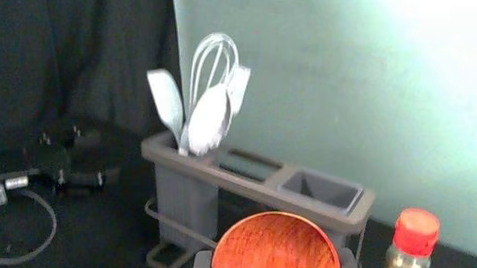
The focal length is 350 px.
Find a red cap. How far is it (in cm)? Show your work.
Pixel: (416, 231)
Edges: (413, 254), (420, 208)
Apparent size = √((420 − 413)² + (254 − 208)²) = 47 px
True size ≈ 3.7 cm
Depth = focal length × true size / apparent size = 350 × 3.7 / 47 = 27.6 cm
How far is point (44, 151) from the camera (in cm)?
42.6
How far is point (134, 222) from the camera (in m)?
0.50
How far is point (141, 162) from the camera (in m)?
0.65
